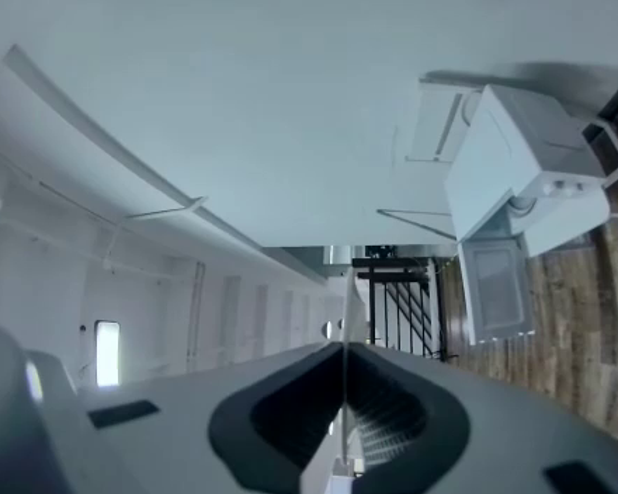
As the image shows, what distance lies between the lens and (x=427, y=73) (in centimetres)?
41.6

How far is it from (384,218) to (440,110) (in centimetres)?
88.6

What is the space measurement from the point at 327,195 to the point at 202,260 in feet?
7.788

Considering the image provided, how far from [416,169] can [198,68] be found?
2.954ft

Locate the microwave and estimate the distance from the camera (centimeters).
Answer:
(516, 171), 29.0 centimeters

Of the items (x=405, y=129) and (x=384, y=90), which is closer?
(x=384, y=90)

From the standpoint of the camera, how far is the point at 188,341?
2.621 meters

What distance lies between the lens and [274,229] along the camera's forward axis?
172.9 cm

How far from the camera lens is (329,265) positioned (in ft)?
17.012

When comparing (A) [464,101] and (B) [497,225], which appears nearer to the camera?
(A) [464,101]

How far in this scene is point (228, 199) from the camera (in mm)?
1296

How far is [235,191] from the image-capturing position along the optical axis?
1.190 metres

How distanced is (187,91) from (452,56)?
80.6cm

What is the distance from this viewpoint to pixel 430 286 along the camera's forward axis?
2.507m

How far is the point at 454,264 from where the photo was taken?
2008 mm

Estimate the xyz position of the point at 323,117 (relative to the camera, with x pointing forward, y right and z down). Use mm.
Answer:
(647, 37, -440)

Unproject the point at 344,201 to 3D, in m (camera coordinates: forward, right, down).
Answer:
(1.183, 0.201, -0.262)

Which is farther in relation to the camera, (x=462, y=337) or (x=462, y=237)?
(x=462, y=337)
